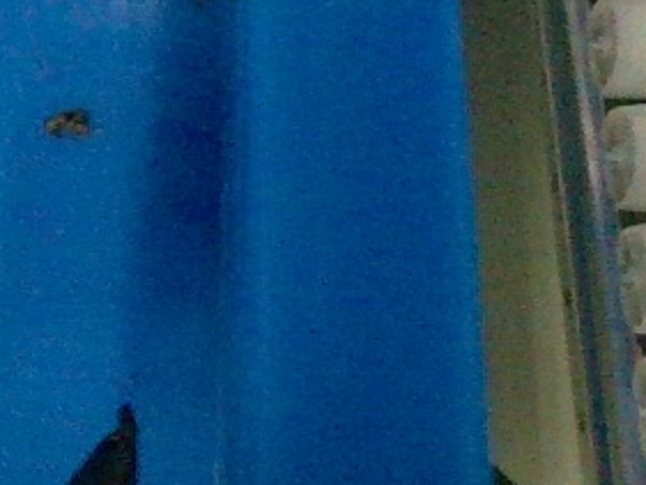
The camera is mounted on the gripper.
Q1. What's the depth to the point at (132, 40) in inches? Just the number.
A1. 9.4

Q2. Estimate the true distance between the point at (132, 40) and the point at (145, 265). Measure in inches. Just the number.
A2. 2.4

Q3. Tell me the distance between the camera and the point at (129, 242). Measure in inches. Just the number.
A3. 9.0

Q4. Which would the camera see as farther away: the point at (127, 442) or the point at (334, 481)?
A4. point at (127, 442)

